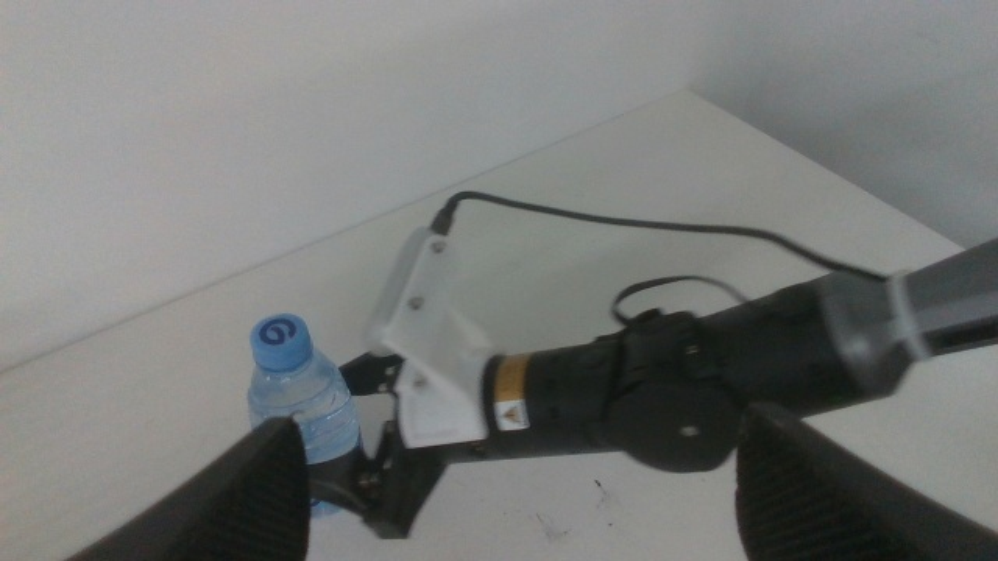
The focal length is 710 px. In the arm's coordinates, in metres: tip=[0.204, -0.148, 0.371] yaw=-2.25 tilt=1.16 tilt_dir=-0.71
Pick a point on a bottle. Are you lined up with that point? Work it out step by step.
Bottle: pixel (304, 388)
Where the gripper would land if it went straight down: below the image
Error right in the image ~ -0.101 m
Error up in the image ~ 0.179 m
Image right, in the arm's axes = (cos(yaw), sin(yaw)) = (cos(-2.25), sin(-2.25)) = (-0.628, -0.778)
Image up, in the arm's axes = (-sin(yaw), cos(yaw)) = (0.778, -0.628)
Move = error right * image right + error up * image up = -0.101 * (-0.628, -0.778) + 0.179 * (0.778, -0.628) = (0.203, -0.034) m
Target = tip + move = (0.204, -0.148) + (0.203, -0.034) = (0.407, -0.182) m
Distance to move = sqrt(0.203**2 + (-0.034)**2) = 0.206 m
Lined up (within 0.02 m)? 0.206 >= 0.02, so no
